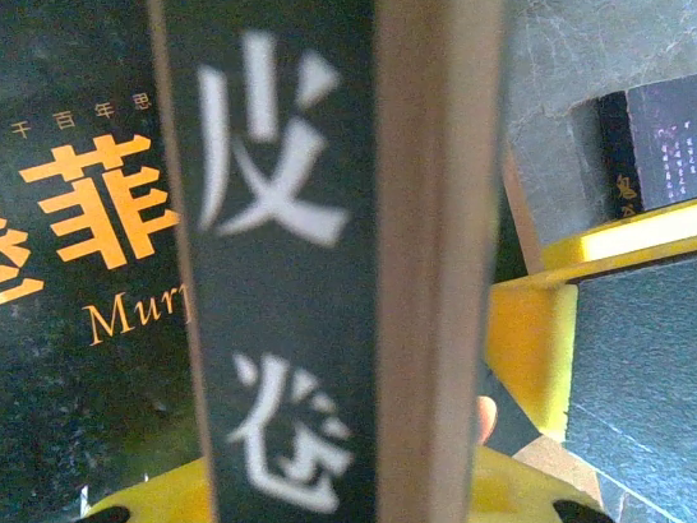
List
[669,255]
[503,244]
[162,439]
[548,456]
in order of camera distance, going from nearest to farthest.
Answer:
[669,255] < [162,439] < [503,244] < [548,456]

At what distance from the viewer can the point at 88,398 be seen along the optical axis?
0.109 meters

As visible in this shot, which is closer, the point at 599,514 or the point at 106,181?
the point at 599,514

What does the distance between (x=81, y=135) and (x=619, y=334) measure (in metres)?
0.116

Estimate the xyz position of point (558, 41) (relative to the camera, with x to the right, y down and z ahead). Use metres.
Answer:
(0.080, -0.084, 0.189)

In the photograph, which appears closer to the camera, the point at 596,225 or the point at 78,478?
the point at 78,478

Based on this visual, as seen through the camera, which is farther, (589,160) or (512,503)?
(589,160)

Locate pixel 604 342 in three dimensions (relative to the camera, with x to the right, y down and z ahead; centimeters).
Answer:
(4.8, 1.5, 9.4)

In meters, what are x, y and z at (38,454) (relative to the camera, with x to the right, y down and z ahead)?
(-0.065, 0.041, 0.105)

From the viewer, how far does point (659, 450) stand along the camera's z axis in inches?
3.63

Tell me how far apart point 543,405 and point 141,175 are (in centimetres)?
10.0

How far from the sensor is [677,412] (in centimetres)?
8.9

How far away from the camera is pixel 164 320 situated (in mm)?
115

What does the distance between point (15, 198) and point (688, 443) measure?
13.7 cm

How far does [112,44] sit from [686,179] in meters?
0.212

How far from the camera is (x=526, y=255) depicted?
143 mm

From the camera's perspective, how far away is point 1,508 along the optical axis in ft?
0.338

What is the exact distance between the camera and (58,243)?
0.346 feet

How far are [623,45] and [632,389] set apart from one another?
0.563 ft

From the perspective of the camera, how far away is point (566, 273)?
10.8 centimetres

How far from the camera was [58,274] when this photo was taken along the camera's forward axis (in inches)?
4.16

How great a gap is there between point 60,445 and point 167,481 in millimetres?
53

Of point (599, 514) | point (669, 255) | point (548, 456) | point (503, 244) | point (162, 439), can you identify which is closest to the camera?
point (599, 514)
